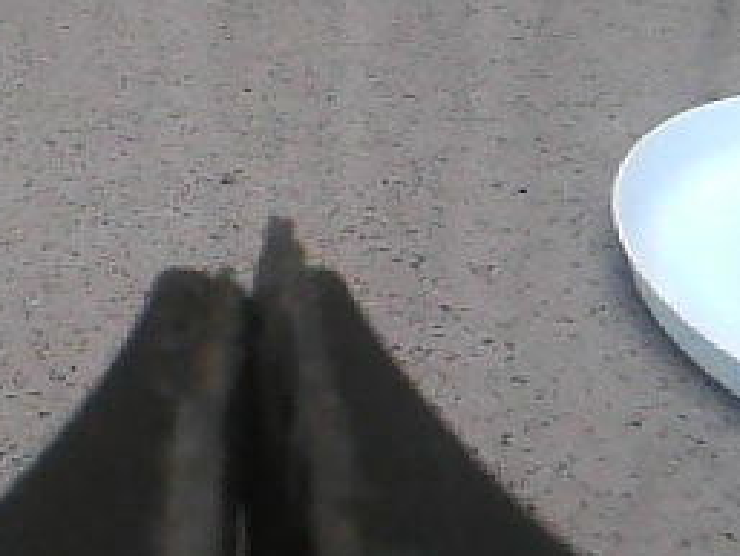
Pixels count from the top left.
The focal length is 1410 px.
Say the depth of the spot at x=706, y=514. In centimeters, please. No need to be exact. Its depth is about 36cm.
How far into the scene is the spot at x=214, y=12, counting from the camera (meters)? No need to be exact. 0.57m or so.
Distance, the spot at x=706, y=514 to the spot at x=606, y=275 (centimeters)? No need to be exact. That's roughly 10cm.
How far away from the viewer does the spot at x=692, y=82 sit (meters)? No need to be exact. Around 0.54m.
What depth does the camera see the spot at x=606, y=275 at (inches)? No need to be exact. 17in.
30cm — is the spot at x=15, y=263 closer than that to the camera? no
